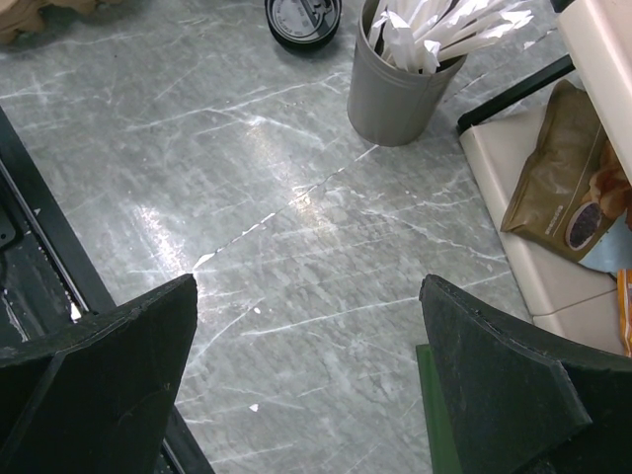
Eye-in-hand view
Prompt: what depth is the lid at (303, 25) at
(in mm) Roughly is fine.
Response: 477

